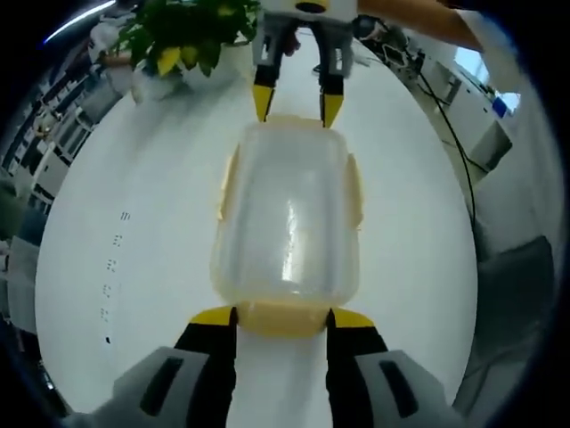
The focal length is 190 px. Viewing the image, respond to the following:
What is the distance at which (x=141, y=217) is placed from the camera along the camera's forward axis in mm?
231

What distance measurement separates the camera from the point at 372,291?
18.6 centimetres

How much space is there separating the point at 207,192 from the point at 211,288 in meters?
0.13

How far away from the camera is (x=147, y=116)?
357mm

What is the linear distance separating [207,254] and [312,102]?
1.102 feet

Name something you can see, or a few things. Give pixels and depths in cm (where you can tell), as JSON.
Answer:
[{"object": "yellow end latch", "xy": [280, 316], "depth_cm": 10.6}, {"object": "clear plastic container", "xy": [287, 214]}, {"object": "potted green plant", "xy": [179, 41]}, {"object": "white table", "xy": [134, 223], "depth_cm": 22.7}]

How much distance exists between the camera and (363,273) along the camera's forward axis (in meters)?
0.20

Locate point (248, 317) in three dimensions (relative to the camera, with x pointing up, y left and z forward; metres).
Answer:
(-0.060, 0.021, 0.105)

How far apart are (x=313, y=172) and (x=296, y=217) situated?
60 mm

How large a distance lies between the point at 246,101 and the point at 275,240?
1.030 ft

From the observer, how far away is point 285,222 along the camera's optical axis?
192 millimetres

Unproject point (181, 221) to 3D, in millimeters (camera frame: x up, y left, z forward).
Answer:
(-1, 135, 225)

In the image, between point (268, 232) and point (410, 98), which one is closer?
point (268, 232)

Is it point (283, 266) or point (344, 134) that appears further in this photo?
point (344, 134)

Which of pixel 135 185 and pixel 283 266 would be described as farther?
pixel 135 185

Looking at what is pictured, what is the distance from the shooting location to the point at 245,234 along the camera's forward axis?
0.19 metres

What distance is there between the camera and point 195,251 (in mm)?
209

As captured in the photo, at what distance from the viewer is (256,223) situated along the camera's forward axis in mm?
192
